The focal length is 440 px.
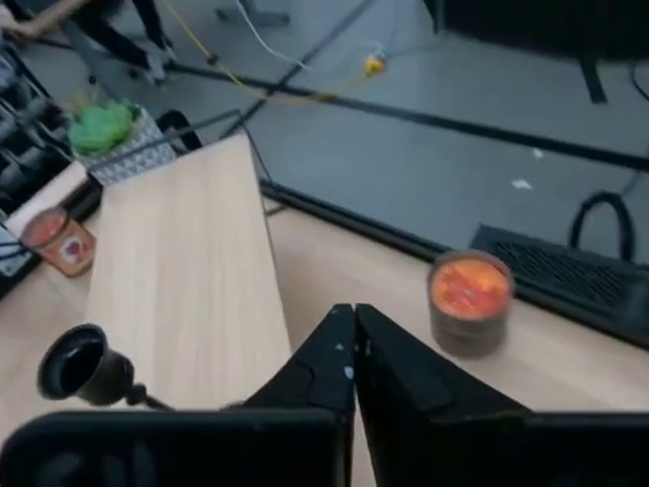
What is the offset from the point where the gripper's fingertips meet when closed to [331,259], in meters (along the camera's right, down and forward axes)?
(0.003, 0.001, 0.462)

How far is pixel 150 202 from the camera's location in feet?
1.645

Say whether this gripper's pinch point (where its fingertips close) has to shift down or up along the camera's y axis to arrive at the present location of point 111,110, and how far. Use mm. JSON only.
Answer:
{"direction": "up", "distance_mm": 221}

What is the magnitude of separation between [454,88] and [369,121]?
43.3 centimetres

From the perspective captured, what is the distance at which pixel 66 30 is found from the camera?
222.2cm

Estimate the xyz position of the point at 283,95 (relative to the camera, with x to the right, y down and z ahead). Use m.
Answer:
(-0.236, -0.842, 2.472)

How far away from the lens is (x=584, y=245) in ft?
4.725

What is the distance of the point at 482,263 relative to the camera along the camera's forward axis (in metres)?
0.431

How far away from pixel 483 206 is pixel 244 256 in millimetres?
1412

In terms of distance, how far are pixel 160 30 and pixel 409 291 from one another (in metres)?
2.955

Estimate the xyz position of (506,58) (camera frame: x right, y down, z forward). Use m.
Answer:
(0.882, -0.896, 2.140)

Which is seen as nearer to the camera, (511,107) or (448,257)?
(448,257)

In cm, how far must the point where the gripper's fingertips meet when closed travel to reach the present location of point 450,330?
33.0

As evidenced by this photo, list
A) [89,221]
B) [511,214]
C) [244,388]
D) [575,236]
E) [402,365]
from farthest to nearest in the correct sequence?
[511,214], [575,236], [89,221], [244,388], [402,365]

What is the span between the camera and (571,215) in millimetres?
1530

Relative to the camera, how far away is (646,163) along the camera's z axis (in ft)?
5.178

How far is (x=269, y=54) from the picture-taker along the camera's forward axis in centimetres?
279.3

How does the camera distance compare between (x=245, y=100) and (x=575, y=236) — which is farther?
(x=245, y=100)

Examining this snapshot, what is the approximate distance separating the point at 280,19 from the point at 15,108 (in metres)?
1.799

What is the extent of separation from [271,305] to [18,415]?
0.428 metres

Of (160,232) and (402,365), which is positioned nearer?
(402,365)

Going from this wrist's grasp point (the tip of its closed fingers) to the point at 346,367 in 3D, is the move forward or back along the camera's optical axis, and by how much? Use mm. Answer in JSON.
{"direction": "back", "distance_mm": 39}

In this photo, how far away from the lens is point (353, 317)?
0.095 meters

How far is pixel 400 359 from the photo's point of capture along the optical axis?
0.241ft

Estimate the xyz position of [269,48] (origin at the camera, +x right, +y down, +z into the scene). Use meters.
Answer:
(-0.362, -1.287, 2.856)

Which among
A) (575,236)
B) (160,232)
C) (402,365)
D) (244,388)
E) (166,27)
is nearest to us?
(402,365)

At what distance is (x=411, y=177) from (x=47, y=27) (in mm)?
1716
